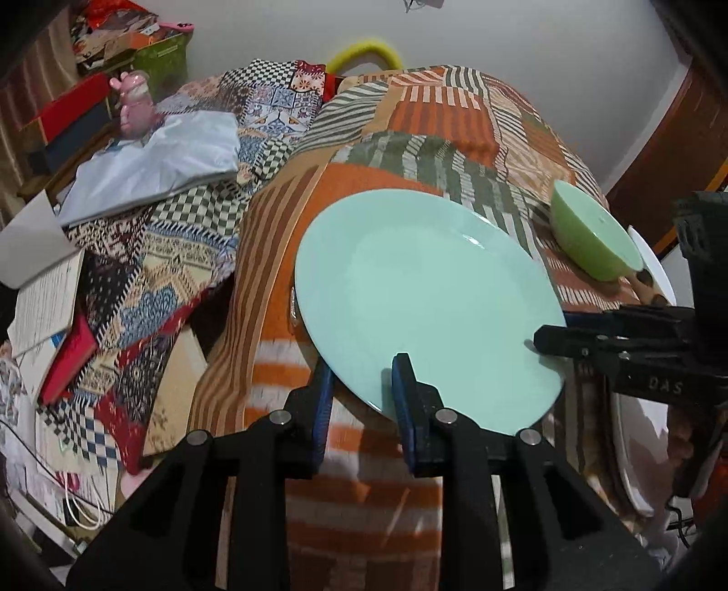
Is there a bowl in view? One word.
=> Yes
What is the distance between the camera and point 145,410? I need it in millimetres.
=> 192
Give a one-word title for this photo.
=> Tableware
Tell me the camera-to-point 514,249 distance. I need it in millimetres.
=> 200
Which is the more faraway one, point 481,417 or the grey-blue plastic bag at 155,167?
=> grey-blue plastic bag at 155,167
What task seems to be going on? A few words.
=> Picking up a plate
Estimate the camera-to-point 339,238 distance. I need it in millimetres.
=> 166
